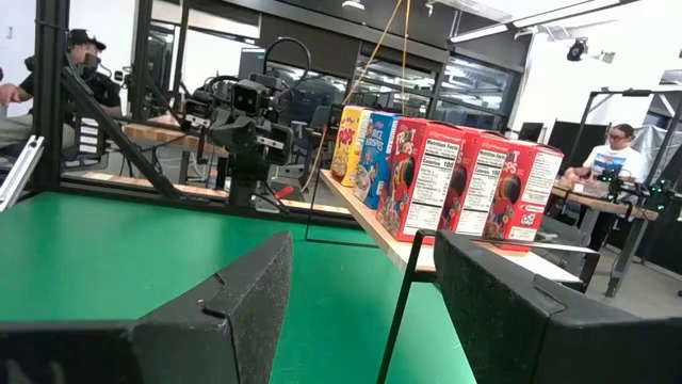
Tell me the distance from the viewpoint to the red box at (429, 140). No need to be exact.
Answer:
0.33 meters.
Which way to the red box at (429, 140) from the tool tip, left or right?
Answer:
Right.
